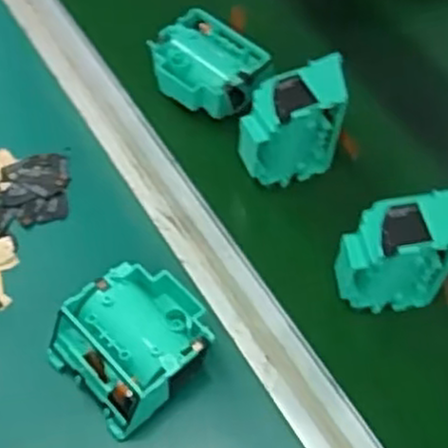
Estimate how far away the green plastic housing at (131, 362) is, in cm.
42.7
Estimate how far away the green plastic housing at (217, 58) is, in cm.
54.4
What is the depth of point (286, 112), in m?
0.481
